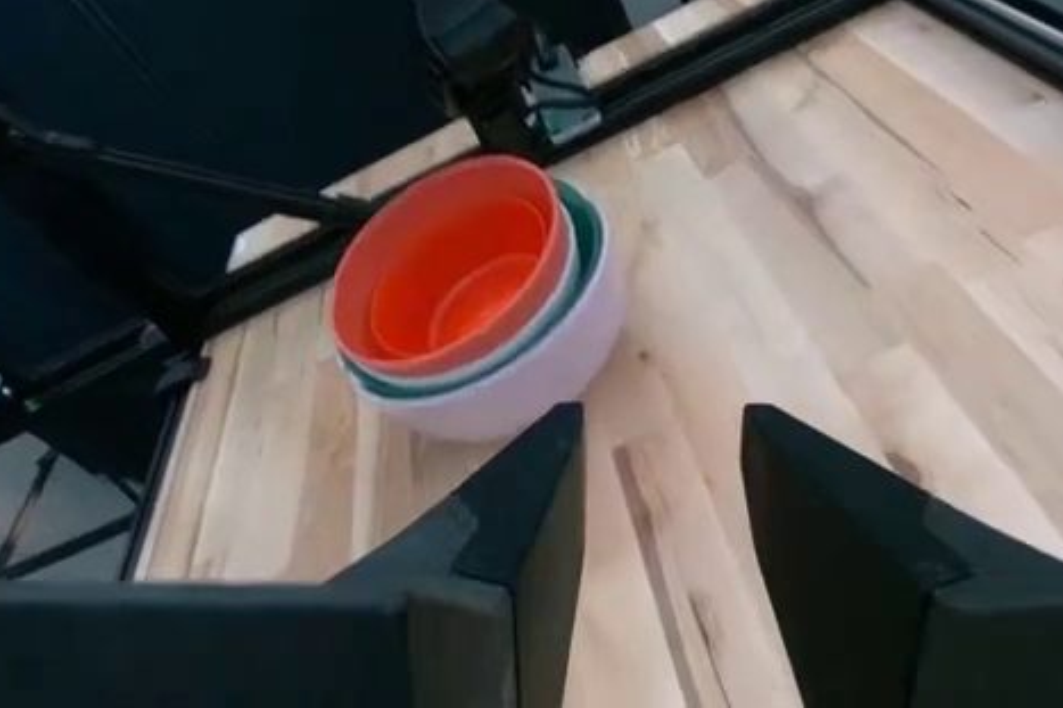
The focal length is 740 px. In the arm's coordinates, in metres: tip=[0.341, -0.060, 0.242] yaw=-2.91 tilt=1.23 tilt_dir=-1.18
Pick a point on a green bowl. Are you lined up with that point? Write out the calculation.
Green bowl: at (581, 210)
Spot straight below the gripper: below the image
Gap right in the image ≈ -0.086 m
Gap up in the image ≈ 0.298 m
Image right, in the arm's axes = (cos(yaw), sin(yaw)) = (cos(-2.91), sin(-2.91)) = (-0.973, -0.230)
Image up, in the arm's axes = (-sin(yaw), cos(yaw)) = (0.230, -0.973)
Move = gap right * image right + gap up * image up = -0.086 * (-0.973, -0.230) + 0.298 * (0.230, -0.973) = (0.152, -0.270) m
Goal = tip + move = (0.341, -0.060) + (0.152, -0.270) = (0.493, -0.330) m
Length of the move = sqrt(0.152^2 + (-0.270)^2) = 0.310 m
Lined up (within 0.02 m)? 0.310 >= 0.02, so no
